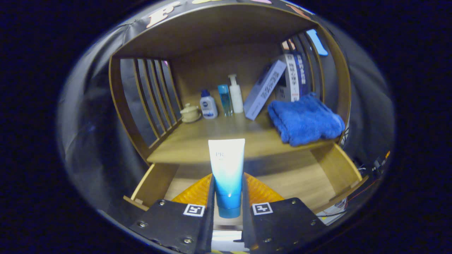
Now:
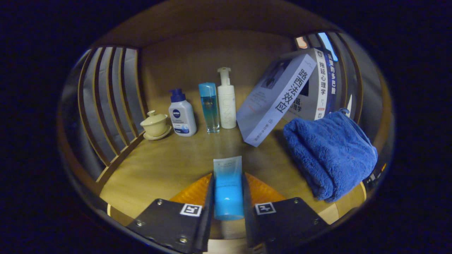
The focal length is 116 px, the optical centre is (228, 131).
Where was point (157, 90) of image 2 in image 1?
[188, 90]
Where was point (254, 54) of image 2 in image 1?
[251, 61]
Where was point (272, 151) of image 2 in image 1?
[263, 122]
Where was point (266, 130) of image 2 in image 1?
[257, 109]
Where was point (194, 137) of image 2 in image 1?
[216, 119]
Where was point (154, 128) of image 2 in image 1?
[189, 114]
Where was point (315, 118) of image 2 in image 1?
[292, 100]
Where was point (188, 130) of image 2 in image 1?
[212, 114]
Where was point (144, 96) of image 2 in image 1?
[179, 94]
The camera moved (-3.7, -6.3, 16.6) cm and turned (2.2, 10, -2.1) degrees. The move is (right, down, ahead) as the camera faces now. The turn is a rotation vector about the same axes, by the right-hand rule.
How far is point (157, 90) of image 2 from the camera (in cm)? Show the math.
In image 1: (188, 90)
Lens distortion: too large to triangulate
Depth ≈ 30.3 cm
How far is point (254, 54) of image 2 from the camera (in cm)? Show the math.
In image 1: (251, 61)
Lens distortion: too large to triangulate
Depth ≈ 26.9 cm
